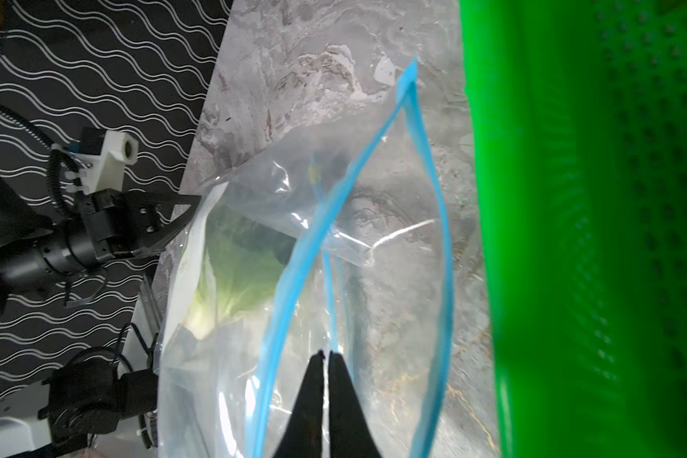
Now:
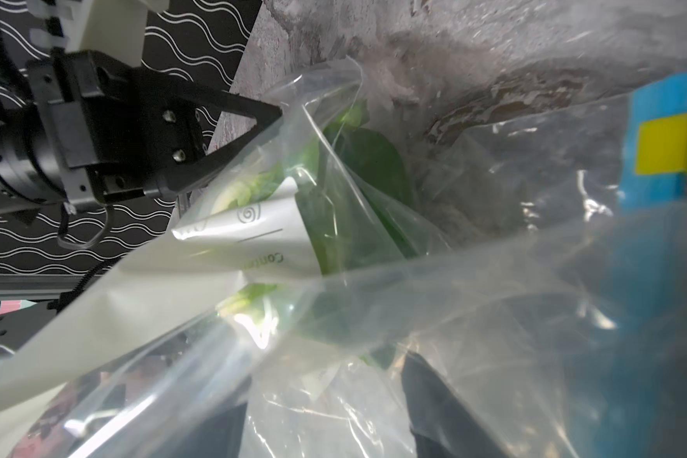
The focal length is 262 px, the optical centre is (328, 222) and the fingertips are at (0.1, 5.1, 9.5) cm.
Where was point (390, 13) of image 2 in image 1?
[258, 140]
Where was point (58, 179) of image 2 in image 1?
[88, 251]
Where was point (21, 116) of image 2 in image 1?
[62, 227]
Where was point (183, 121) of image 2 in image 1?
[150, 212]
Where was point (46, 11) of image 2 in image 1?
[74, 175]
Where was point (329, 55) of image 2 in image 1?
[235, 163]
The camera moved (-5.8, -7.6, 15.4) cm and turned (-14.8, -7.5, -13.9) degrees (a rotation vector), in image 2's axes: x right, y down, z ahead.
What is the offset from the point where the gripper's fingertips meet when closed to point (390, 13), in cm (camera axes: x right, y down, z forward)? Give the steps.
Match in image 1: (258, 140)
Lens distortion: small
With the camera's turn undone = (258, 140) rotated by (14.8, 7.5, 13.9) degrees = (319, 48)
Parallax in x = 319 − 390 = -71 px
Pixels from centre = 319 − 328 = -9 px
Depth = (focal length × move right − pixels from centre × move ahead) ÷ parallax = (262 × (-5.8) − (-9) × 15.4) ÷ (-71) = (-1519.6 − (-138.6)) ÷ (-71) = -1381 ÷ (-71) = 19.5 cm
Right of the camera ≈ 4.6 cm
Down from the camera ≈ -14.6 cm
From the fingertips = (right, down, depth) − fingertips = (4.6, -14.6, 19.5) − (0.1, 5.1, 9.5) = (4.5, -19.7, 10.0) cm
Between the fingers? no
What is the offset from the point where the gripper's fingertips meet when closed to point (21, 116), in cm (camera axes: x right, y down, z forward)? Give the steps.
Match in image 1: (62, 227)
Lens distortion: small
With the camera's turn undone = (62, 227) rotated by (14.8, 7.5, 13.9) degrees = (125, 105)
Parallax in x = 125 − 21 = 104 px
Pixels from centre = 125 − 328 = -203 px
Depth = (focal length × move right − pixels from centre × move ahead) ÷ parallax = (262 × (-5.8) − (-203) × 15.4) ÷ 104 = (-1519.6 − (-3126.2)) ÷ 104 = 1606.6 ÷ 104 = 15.4 cm
Right of the camera ≈ -18.1 cm
Down from the camera ≈ -5.8 cm
From the fingertips = (right, down, depth) − fingertips = (-18.1, -5.8, 15.4) − (0.1, 5.1, 9.5) = (-18.2, -10.9, 5.9) cm
Between the fingers? no
